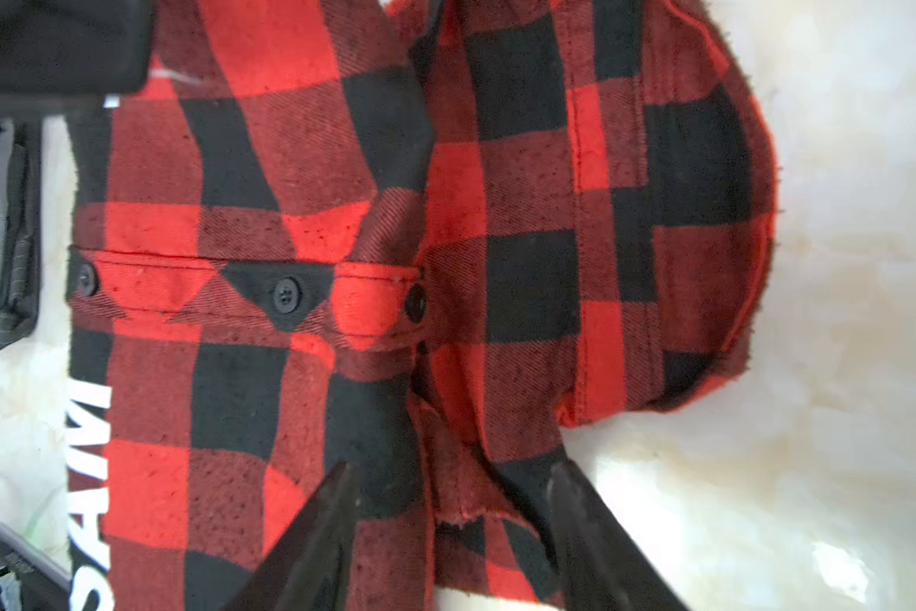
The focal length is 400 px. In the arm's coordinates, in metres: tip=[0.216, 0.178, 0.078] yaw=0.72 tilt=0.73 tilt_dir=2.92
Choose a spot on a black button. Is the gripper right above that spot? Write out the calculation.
Black button: at (286, 292)
Where the gripper would land: (511, 426)
Error right in the picture ≈ -0.074 m
Error up in the picture ≈ 0.043 m
Picture right, in the arm's axes = (cos(yaw), sin(yaw)) = (cos(0.72), sin(0.72)) = (0.752, 0.659)
Picture up, in the arm's axes = (-sin(yaw), cos(yaw)) = (-0.659, 0.752)
Move = error right * picture right + error up * picture up = -0.074 * (0.752, 0.659) + 0.043 * (-0.659, 0.752) = (-0.084, -0.016) m
New position = tip + move = (0.216, 0.178) + (-0.084, -0.016) = (0.132, 0.162) m
Distance to move = sqrt((-0.084)^2 + (-0.016)^2) = 0.086 m
Lined up (within 0.02 m)? 0.086 >= 0.02, so no
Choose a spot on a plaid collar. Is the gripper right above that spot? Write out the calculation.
Plaid collar: at (510, 265)
Where the gripper would land: (511, 426)
Error right in the picture ≈ -0.001 m
Error up in the picture ≈ 0.052 m
Picture right, in the arm's axes = (cos(yaw), sin(yaw)) = (cos(0.72), sin(0.72)) = (0.752, 0.659)
Picture up, in the arm's axes = (-sin(yaw), cos(yaw)) = (-0.659, 0.752)
Move = error right * picture right + error up * picture up = -0.001 * (0.752, 0.659) + 0.052 * (-0.659, 0.752) = (-0.035, 0.038) m
New position = tip + move = (0.216, 0.178) + (-0.035, 0.038) = (0.181, 0.216) m
Distance to move = sqrt((-0.035)^2 + 0.038^2) = 0.052 m
Lined up (within 0.02 m)? 0.052 >= 0.02, so no
